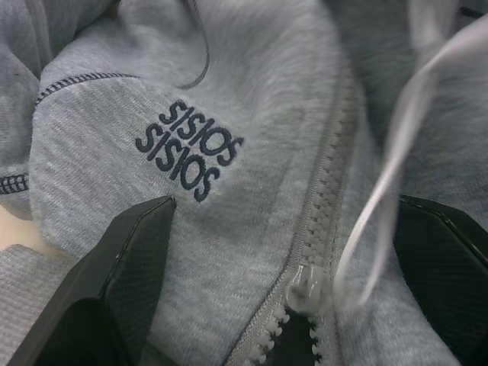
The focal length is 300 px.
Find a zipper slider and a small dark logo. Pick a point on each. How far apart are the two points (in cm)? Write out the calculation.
Zipper slider: at (306, 296), depth ≈ 7.6 cm
Small dark logo: at (185, 129), depth ≈ 10.6 cm
Difference in the image plane ≈ 6.0 cm
Depth difference = 10.6 - 7.6 = 3.0 cm
Straight-line distance = sqrt(difference in the image plane^2 + depth difference^2) = sqrt(6.0^2 + 3.0^2) = 6.7 cm
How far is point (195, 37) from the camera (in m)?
0.127
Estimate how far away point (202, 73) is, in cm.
11.9
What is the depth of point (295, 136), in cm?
8.4
